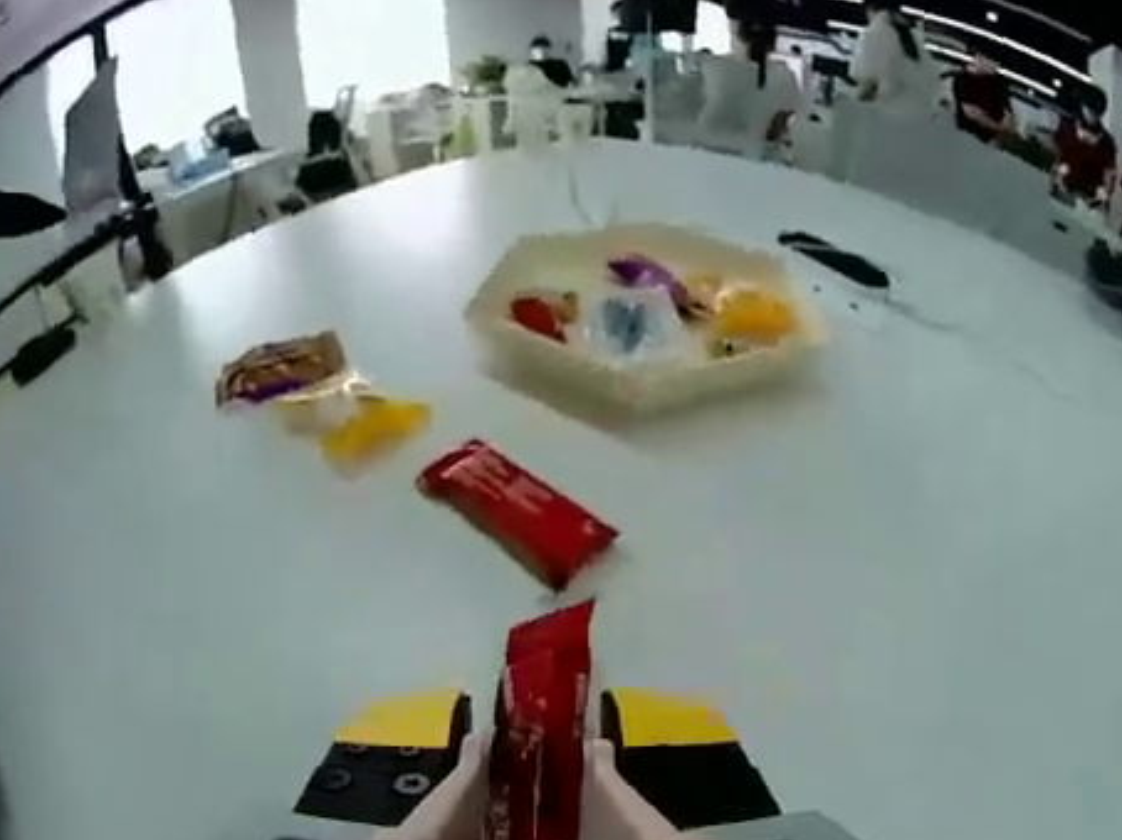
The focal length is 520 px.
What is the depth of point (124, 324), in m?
0.428
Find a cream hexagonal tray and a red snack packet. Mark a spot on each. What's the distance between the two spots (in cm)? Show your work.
Cream hexagonal tray: at (547, 258), depth: about 35.9 cm
Red snack packet: at (554, 534), depth: about 18.1 cm
Gap across the image: about 16.7 cm
Depth gap = 35.9 - 18.1 = 17.8 cm
Distance = sqrt(gap across the image^2 + depth gap^2) = sqrt(16.7^2 + 17.8^2) = 24.4 cm
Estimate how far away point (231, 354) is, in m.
0.332
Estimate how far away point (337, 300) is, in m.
0.379
